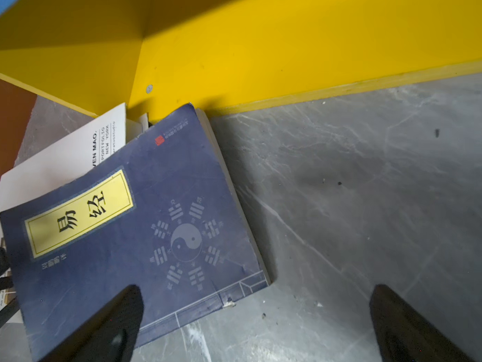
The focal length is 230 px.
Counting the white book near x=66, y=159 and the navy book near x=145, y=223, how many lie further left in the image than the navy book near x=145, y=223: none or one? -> one
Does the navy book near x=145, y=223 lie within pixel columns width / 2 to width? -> no
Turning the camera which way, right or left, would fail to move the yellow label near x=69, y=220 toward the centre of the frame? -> right
